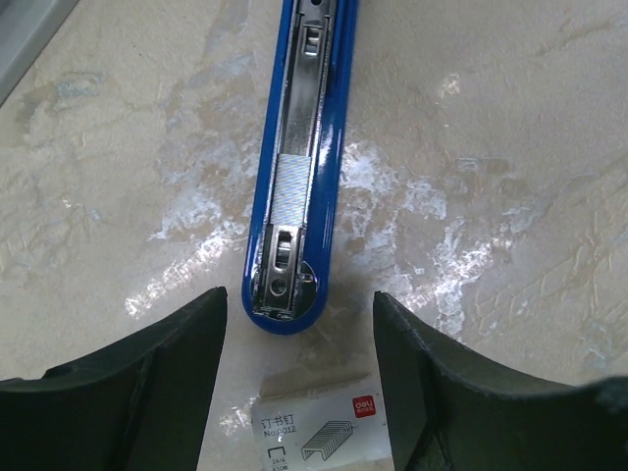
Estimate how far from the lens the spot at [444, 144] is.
Approximately 0.167 m.
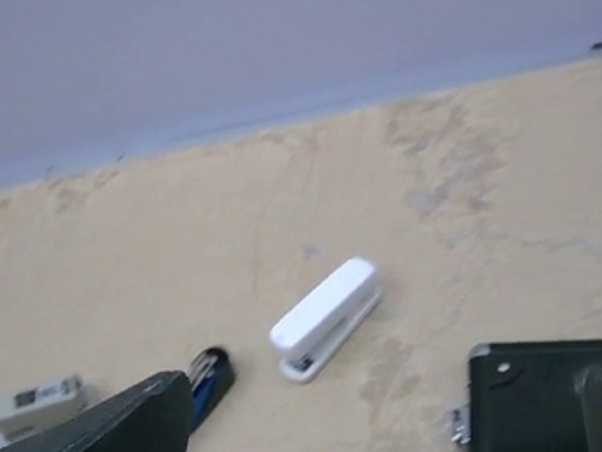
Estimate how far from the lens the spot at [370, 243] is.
Approximately 0.605 m.
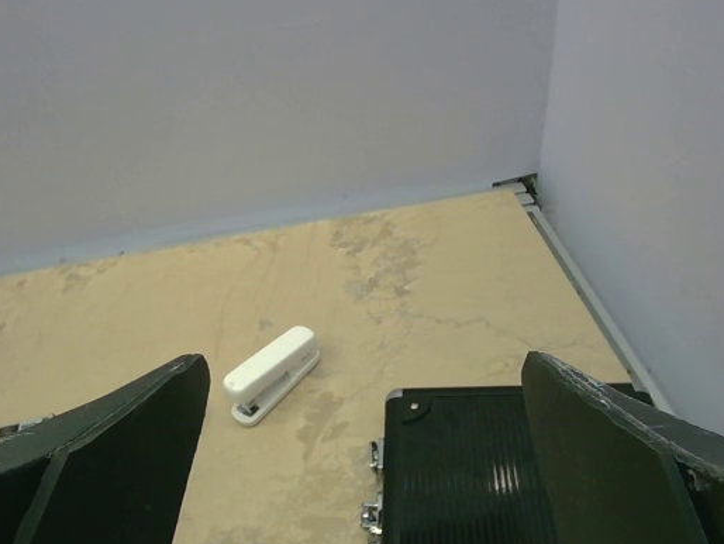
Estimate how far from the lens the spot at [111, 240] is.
Approximately 0.755 m.
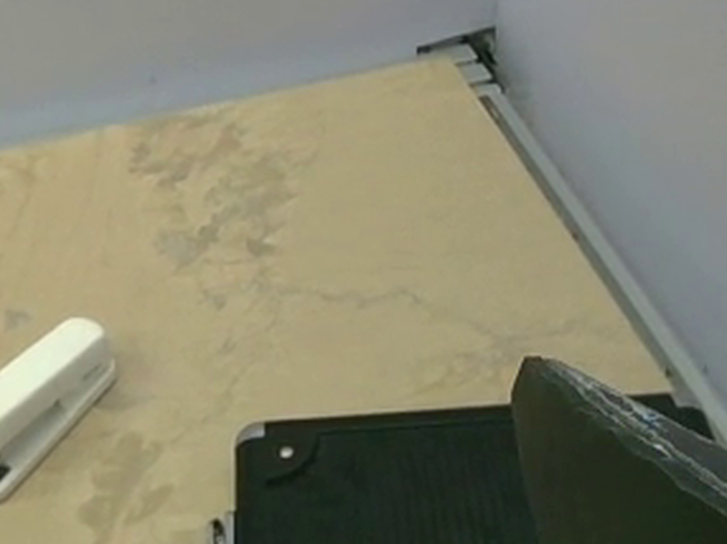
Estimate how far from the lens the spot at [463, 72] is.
Approximately 0.773 m.
